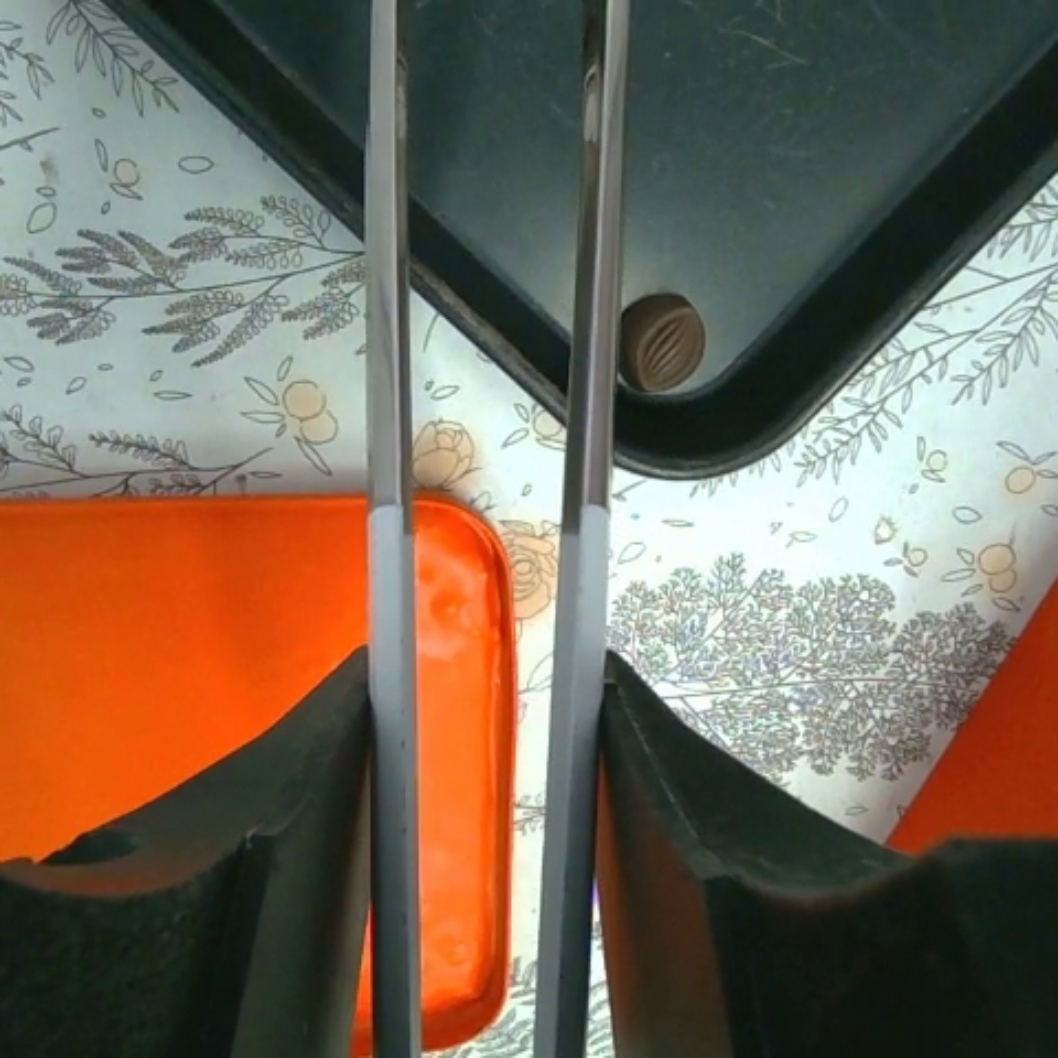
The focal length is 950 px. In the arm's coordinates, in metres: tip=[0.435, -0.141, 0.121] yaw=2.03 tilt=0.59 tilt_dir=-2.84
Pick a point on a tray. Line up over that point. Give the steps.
Tray: pixel (851, 131)
Going straight down, the gripper lands at: (453, 488)
Offset right in the image ≈ 0.101 m
Offset up in the image ≈ 0.091 m
Image right, in the arm's axes = (cos(yaw), sin(yaw)) = (cos(2.03), sin(2.03)) = (-0.443, 0.896)
Image up, in the arm's axes = (-sin(yaw), cos(yaw)) = (-0.896, -0.443)
Move = offset right * image right + offset up * image up = 0.101 * (-0.443, 0.896) + 0.091 * (-0.896, -0.443) = (-0.126, 0.050) m
Target = tip + move = (0.435, -0.141) + (-0.126, 0.050) = (0.309, -0.091) m
Distance to move = sqrt((-0.126)^2 + 0.050^2) = 0.136 m
Lined up already (within 0.02 m)? 0.136 >= 0.02, so no
